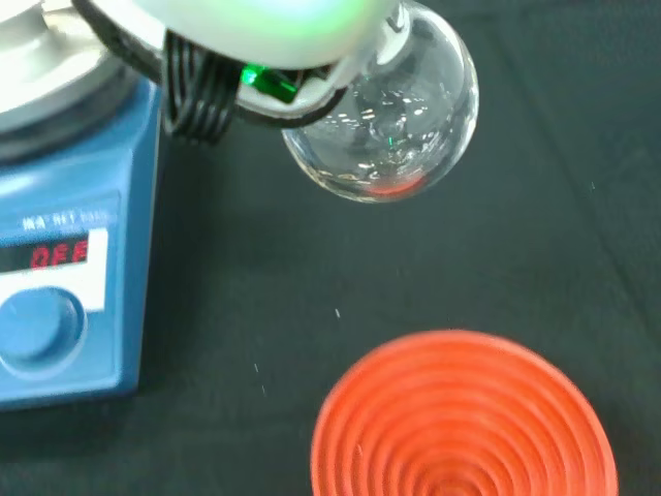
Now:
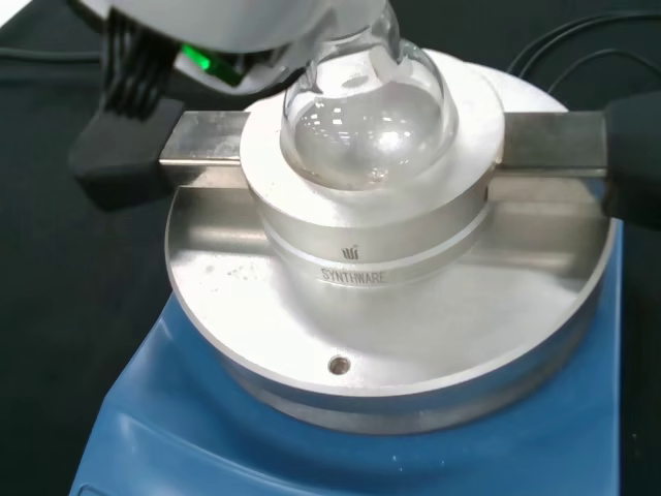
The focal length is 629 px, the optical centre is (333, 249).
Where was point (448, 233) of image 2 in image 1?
[25, 40]
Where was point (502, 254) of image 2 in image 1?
[63, 55]
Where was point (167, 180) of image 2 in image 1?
out of view
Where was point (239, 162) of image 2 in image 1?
out of view
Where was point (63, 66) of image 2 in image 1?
out of view
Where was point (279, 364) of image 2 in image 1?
out of view
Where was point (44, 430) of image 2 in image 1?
out of view
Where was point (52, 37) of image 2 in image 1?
out of view
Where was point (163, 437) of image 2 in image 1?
out of view
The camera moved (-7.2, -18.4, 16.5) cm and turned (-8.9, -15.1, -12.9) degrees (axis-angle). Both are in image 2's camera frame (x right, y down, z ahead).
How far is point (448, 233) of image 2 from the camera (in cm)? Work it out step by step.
In image 1: (25, 40)
Lens distortion: small
Corrected for the turn = (25, 40) rotated by (8.9, 15.1, 12.9) degrees = (258, -99)
Shift in y = -99 − 233 = -332 px
Pixels from centre = -99 − 249 = -348 px
Depth = (focal length × move down − pixels from centre × move ahead) ÷ shift = (629 × (-18.4) − (-348) × 16.5) ÷ (-332) = (-11573.6 − (-5742)) ÷ (-332) = -5831.6 ÷ (-332) = 17.6 cm
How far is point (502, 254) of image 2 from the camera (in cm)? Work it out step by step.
In image 1: (63, 55)
Lens distortion: small
Corrected for the turn = (63, 55) rotated by (8.9, 15.1, 12.9) degrees = (290, -79)
Shift in y = -79 − 254 = -333 px
Pixels from centre = -79 − 249 = -328 px
Depth = (focal length × move down − pixels from centre × move ahead) ÷ shift = (629 × (-18.4) − (-328) × 16.5) ÷ (-333) = (-11573.6 − (-5412)) ÷ (-333) = -6161.6 ÷ (-333) = 18.5 cm
